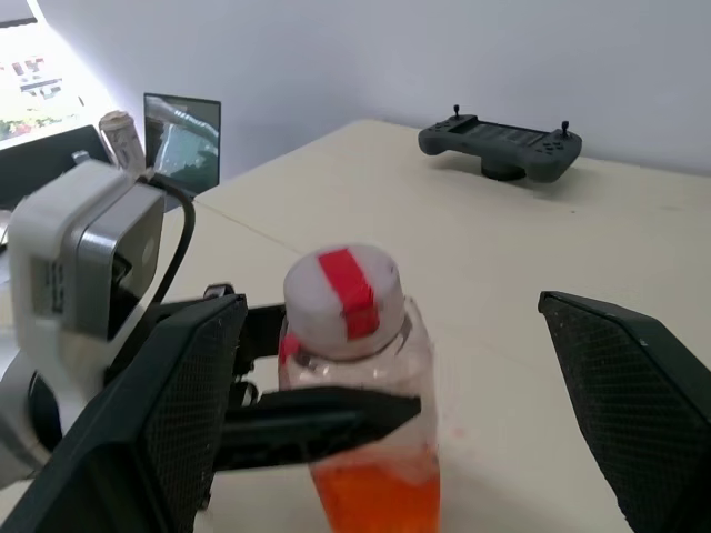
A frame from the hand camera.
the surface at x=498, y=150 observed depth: 537 millimeters
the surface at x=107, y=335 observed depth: 128 millimeters
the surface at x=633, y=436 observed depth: 70 millimeters
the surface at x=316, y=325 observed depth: 122 millimeters
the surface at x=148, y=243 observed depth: 138 millimeters
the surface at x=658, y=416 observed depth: 65 millimeters
